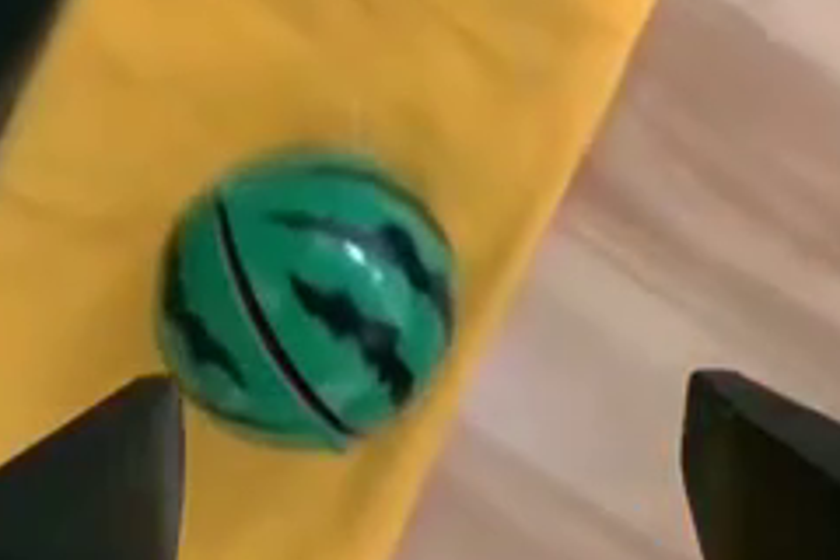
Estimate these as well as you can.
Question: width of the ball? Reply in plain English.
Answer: A gripper closing on the ball needs an opening of about 57 mm.

